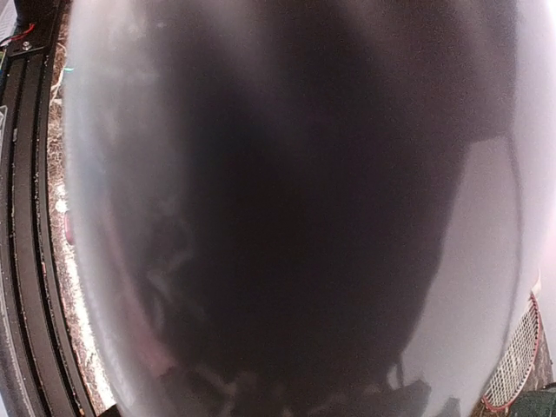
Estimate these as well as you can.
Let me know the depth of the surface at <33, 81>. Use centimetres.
The surface at <33, 81> sits about 27.3 cm away.
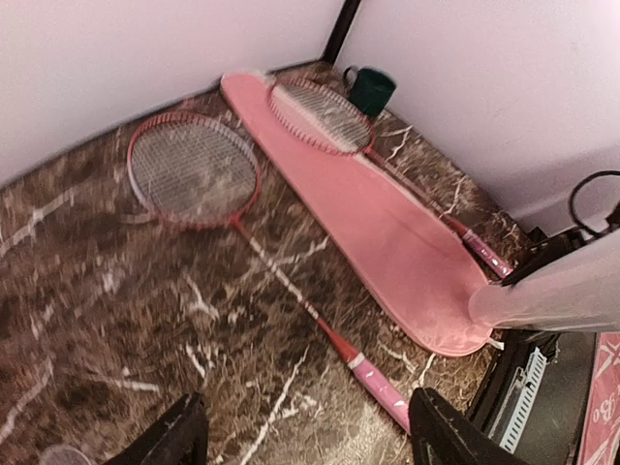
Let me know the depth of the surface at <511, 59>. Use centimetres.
The surface at <511, 59> sits about 55.7 cm away.
